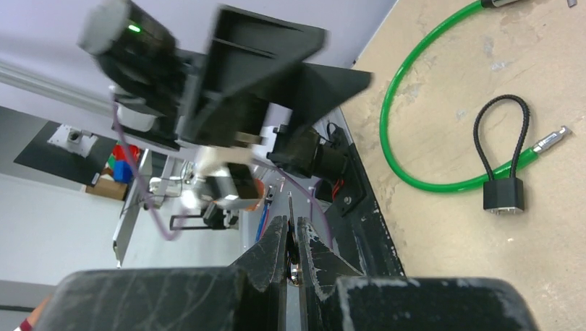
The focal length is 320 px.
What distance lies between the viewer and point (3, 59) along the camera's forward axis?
2.282 ft

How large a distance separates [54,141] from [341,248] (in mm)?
1062

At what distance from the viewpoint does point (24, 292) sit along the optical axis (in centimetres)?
223.4

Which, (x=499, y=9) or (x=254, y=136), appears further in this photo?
(x=499, y=9)

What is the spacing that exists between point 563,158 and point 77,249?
120.10 inches

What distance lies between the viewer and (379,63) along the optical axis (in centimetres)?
62.0

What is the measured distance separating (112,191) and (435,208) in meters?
3.17

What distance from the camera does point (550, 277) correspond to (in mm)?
269

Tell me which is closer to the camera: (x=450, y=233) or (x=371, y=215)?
(x=450, y=233)

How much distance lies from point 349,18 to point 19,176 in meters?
3.19

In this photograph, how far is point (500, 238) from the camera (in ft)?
1.04

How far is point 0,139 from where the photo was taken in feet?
9.23

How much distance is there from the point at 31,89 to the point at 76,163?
0.41 m

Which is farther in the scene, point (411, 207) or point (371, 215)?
point (371, 215)

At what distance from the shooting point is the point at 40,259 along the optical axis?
236.2 cm

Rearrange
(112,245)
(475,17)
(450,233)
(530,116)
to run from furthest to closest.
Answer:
(112,245)
(475,17)
(450,233)
(530,116)

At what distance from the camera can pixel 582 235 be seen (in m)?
0.26

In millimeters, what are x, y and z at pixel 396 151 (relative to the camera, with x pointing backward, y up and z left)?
(-500, 23, -166)

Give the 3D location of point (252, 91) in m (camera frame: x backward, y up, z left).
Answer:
(-0.238, 0.056, 0.031)

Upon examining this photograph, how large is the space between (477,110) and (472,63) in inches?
2.91

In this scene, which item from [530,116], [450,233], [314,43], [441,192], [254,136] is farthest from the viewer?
[441,192]

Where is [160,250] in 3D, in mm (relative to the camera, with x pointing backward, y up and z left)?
(-2755, -748, 1168)

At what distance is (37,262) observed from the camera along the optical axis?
2.34 m
